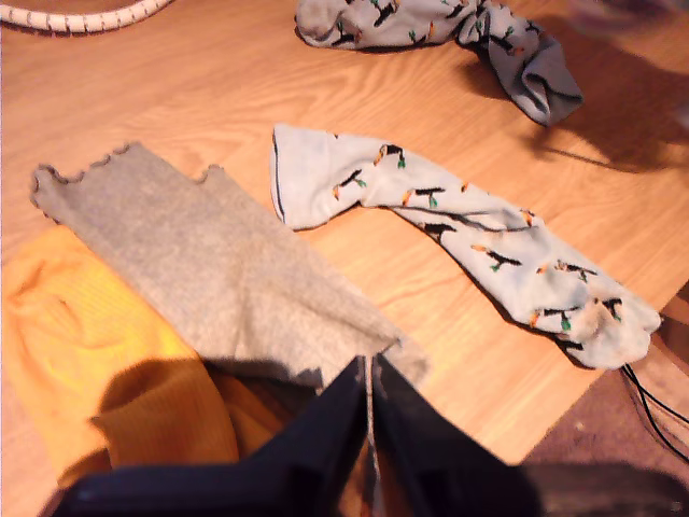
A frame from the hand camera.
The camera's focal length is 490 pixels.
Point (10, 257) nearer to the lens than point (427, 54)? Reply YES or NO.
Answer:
YES
